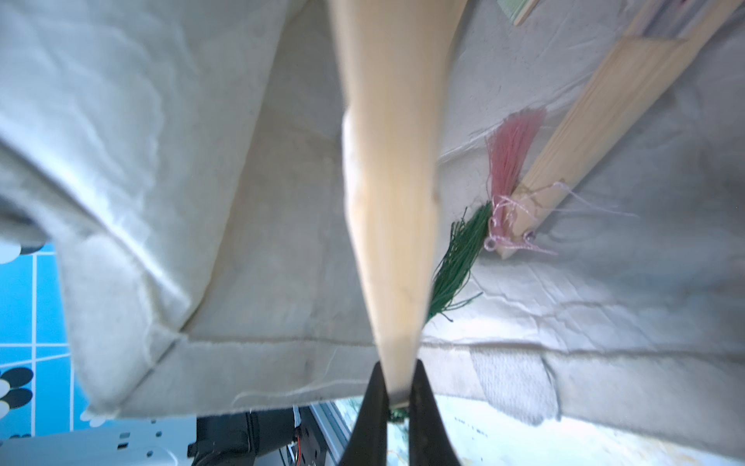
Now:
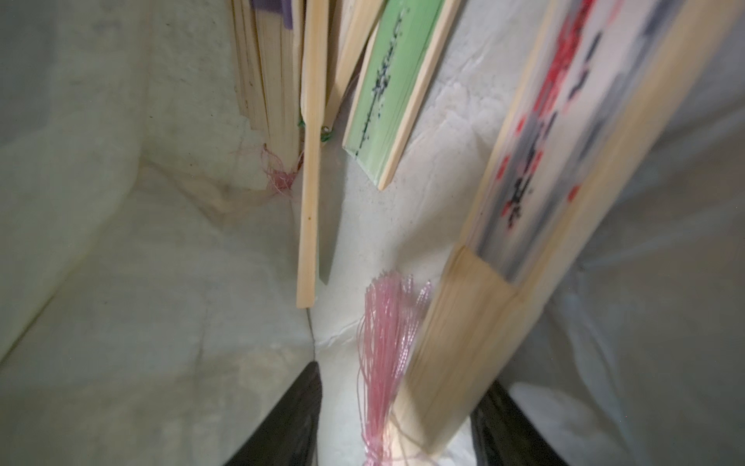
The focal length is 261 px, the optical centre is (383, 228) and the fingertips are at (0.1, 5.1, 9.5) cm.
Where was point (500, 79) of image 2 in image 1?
out of view
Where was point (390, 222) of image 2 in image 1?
[513, 61]
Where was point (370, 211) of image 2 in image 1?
[491, 57]
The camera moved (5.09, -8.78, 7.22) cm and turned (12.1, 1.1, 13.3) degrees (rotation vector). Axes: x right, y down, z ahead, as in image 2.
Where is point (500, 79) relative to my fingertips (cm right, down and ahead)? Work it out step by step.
Match in image 1: out of view, so can't triangulate
Estimated depth ≈ 8.1 cm
Right of the camera ≈ 3.6 cm
Down from the camera ≈ -4.3 cm
From the fingertips = (right, down, depth) − fingertips = (3.6, -4.3, 8.1) − (0.1, 5.1, 9.5) = (3.5, -9.4, -1.4) cm
Between the fingers? no
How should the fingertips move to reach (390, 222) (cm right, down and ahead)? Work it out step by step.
Match in image 1: (513, 61)
Lens distortion: small, but non-square pixels can throw off triangulation
Estimated depth ≈ 12.6 cm
Right of the camera = (x − centre x) × depth / focal length = (390 − 383) × 12.6 / 261 = 0.3 cm
Down from the camera = (y − centre y) × depth / focal length = (222 − 228) × 12.6 / 261 = -0.3 cm
From the fingertips = (right, down, depth) − fingertips = (0.3, -0.3, 12.6) − (0.1, 5.1, 9.5) = (0.2, -5.4, 3.1) cm
Between the fingers? no
